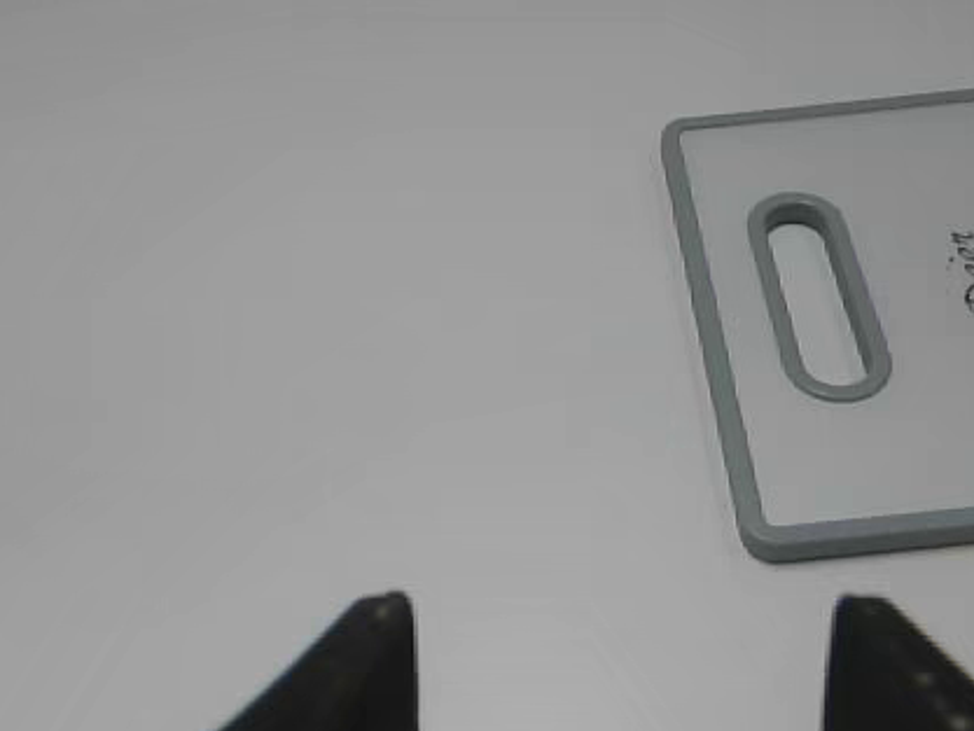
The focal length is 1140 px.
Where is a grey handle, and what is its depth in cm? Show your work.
Location: (806, 211)
Opposite edges: (769, 312), (865, 283)
Size in pixels = sqrt((865 - 769)^2 + (312 - 283)^2) = 100 px
Physical size ≈ 4.0 cm
Distance = focal length * physical size / size in pixels = 1140 * 4.0 / 100 = 45.6 cm
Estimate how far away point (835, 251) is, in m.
0.467
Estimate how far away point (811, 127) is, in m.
0.513
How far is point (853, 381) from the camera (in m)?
0.427
